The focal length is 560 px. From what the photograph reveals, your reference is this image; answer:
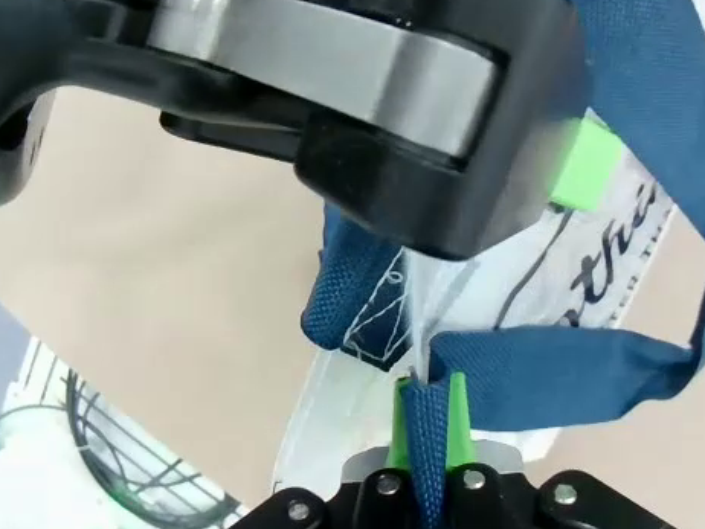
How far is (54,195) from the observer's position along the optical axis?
40.0cm

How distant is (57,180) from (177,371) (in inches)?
7.19

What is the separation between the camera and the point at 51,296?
1.329 ft

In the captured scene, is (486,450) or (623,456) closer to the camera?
(486,450)

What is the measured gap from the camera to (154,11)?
6.6 cm

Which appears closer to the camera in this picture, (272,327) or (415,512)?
(415,512)

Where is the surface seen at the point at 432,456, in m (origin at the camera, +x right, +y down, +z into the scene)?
(0.017, 0.039, 0.108)

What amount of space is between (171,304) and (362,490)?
12.28 inches

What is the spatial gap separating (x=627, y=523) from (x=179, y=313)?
0.35 metres

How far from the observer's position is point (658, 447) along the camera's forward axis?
322mm

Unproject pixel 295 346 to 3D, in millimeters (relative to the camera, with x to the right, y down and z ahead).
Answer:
(-38, 55, 367)

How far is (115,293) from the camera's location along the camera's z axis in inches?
15.47

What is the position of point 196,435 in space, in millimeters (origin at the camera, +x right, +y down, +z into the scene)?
(-114, 125, 383)

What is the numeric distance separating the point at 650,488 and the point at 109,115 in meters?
0.48

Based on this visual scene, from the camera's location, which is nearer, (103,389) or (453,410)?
(453,410)

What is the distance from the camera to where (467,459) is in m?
0.11

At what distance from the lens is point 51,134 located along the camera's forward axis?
40.0 centimetres

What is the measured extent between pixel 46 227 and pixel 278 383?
22.8 cm

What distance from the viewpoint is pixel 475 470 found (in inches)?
4.09

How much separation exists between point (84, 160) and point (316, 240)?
0.647ft

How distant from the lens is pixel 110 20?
2.49 inches
